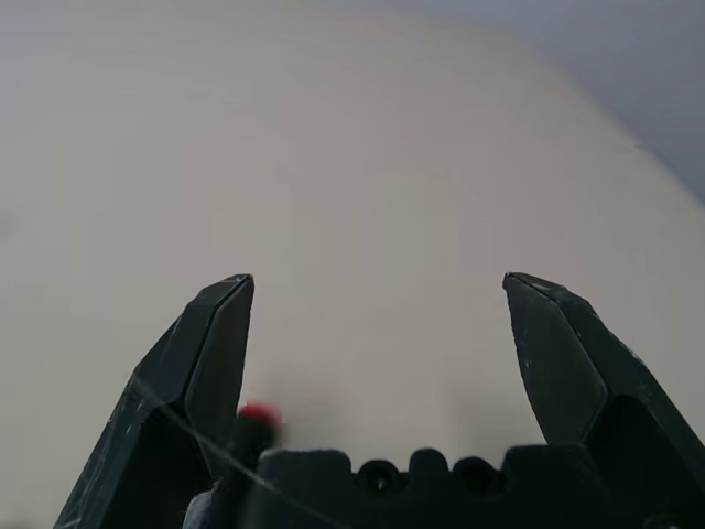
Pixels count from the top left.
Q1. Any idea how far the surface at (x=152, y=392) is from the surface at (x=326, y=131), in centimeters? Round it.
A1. 32 cm

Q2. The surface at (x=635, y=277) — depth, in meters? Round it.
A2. 0.27 m

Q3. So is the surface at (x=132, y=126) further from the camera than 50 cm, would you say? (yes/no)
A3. no

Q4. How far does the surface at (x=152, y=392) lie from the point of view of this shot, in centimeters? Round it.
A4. 7 cm

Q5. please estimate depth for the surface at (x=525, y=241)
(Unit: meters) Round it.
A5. 0.28 m

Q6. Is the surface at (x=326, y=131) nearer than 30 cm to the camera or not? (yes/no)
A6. no

